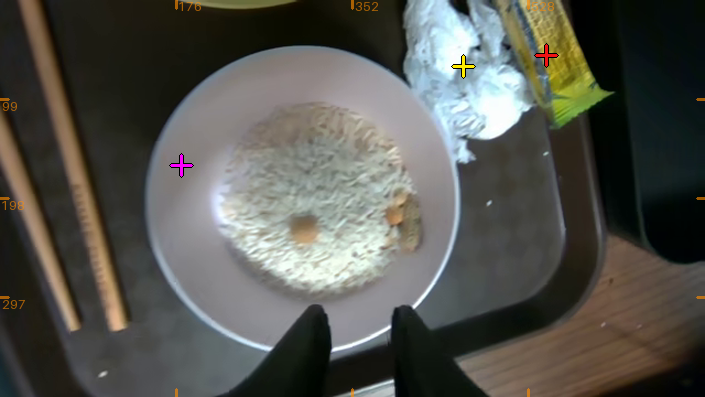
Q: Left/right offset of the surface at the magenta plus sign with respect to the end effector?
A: left: 67 mm
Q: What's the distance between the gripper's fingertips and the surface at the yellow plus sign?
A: about 128 mm
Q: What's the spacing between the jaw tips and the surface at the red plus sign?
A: about 134 mm
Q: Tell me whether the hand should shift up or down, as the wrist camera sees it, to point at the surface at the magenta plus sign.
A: up
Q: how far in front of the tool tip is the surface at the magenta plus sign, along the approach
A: about 60 mm
